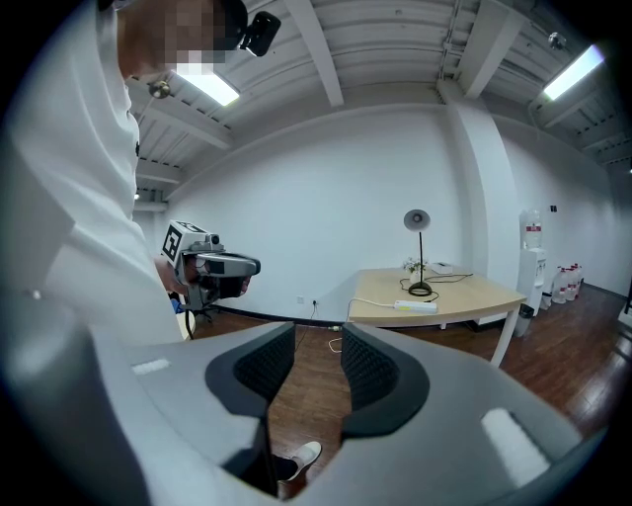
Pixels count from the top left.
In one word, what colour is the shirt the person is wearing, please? White
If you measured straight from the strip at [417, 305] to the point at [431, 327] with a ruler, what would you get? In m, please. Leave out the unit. 1.23
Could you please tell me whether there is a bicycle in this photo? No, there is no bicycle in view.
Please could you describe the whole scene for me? This is a wide fisheye view of a white-walled room with a dark wood floor, with a gripper's two jaws in the foreground. On the left, a person with a blurred face holds a device with a black-and-white marker on it. A table with a desk lamp stands towards the right, with a water dispenser and some large bottles beyond it.
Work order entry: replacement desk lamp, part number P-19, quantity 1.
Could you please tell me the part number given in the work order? It is P-19.
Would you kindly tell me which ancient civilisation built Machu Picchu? Machu Picchu was built by the Inca in the fifteenth century.
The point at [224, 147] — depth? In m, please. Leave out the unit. 1.91
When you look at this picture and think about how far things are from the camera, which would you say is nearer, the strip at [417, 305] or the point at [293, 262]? strip at [417, 305]
